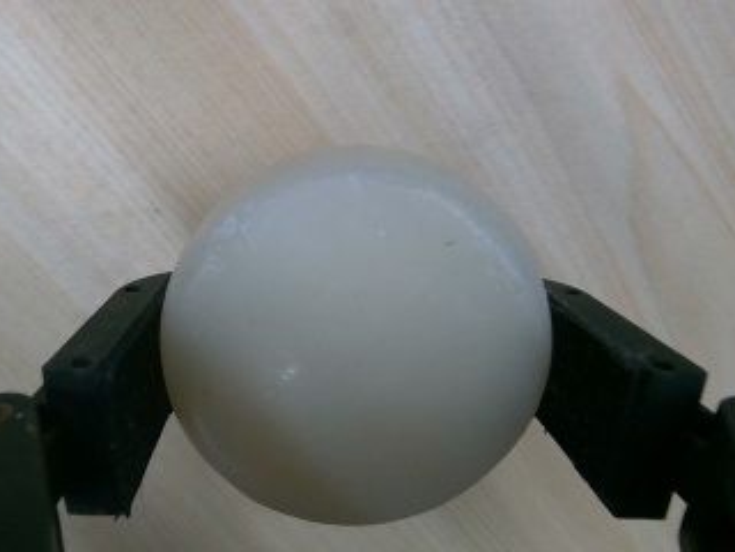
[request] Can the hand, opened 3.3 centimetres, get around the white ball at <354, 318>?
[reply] Nope.
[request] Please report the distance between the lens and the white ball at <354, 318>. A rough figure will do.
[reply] 3 inches.
